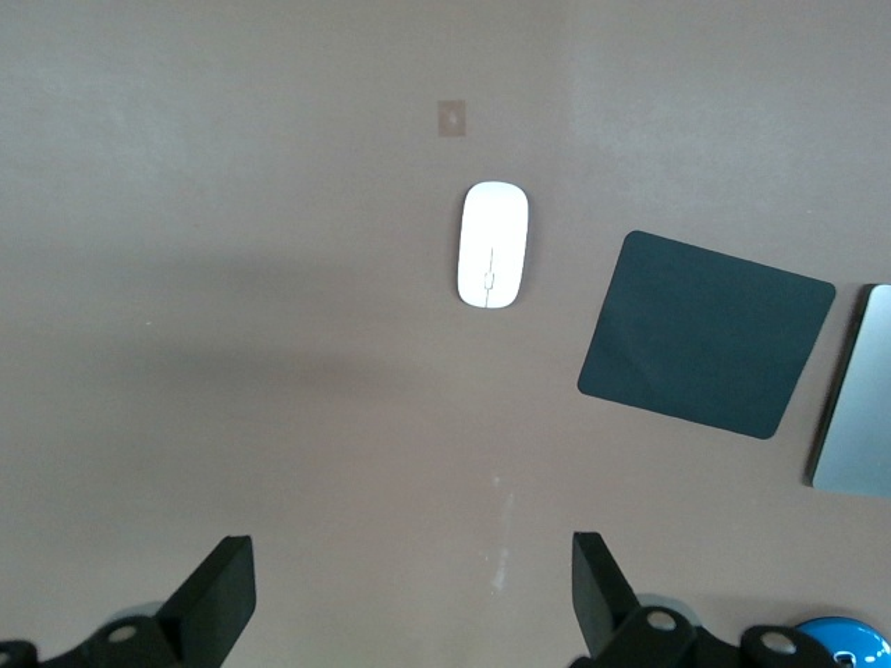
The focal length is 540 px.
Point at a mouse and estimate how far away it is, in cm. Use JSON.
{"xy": [496, 205], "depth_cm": 47.3}
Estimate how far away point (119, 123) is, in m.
0.47
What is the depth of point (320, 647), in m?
0.61
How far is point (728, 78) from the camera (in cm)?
45.3
